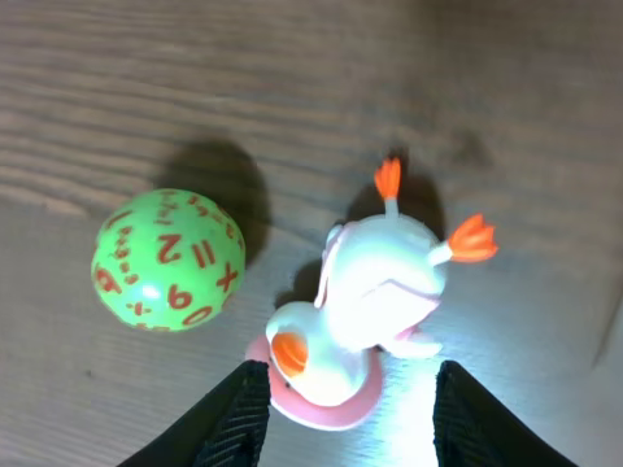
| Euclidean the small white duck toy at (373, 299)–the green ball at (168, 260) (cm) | 8.5 |
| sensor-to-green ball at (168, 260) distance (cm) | 17.5 |
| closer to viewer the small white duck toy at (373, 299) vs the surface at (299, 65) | small white duck toy at (373, 299) |
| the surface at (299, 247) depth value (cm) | 22.9 |
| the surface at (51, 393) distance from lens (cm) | 29.7 |
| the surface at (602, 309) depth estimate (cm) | 19.4 |
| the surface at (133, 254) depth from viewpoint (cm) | 17.5 |
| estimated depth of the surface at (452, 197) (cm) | 20.3 |
